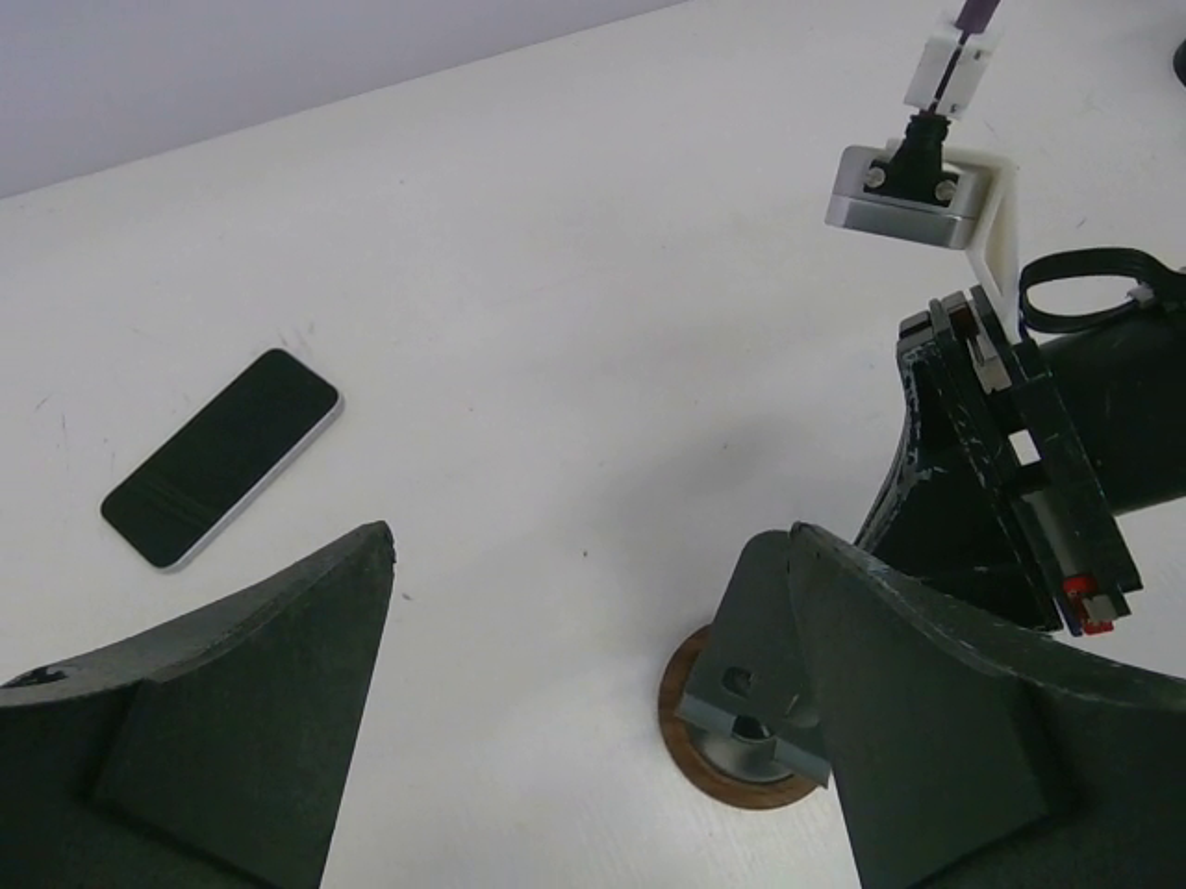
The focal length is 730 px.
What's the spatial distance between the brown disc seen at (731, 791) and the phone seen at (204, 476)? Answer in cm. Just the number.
35
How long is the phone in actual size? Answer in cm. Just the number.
14
